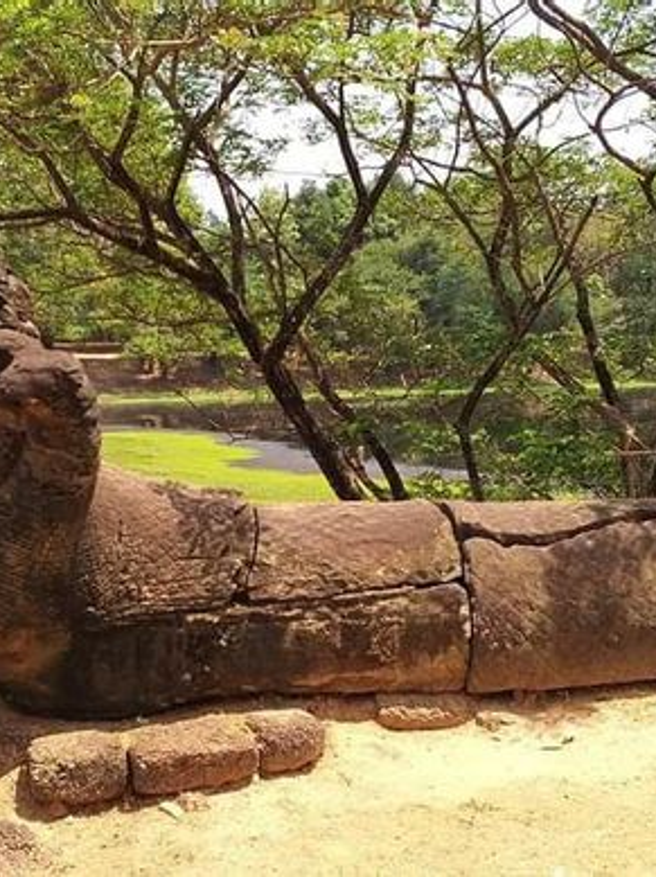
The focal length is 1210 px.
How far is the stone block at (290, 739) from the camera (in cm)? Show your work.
Endpoints: (247, 727), (325, 727)
Physical size ≈ 31.7 cm
Size in pixels = 325 - 247 = 78 px
Distance from the camera = focal length * physical size / size in pixels = 1210 * 31.7 / 78 = 491.8 cm
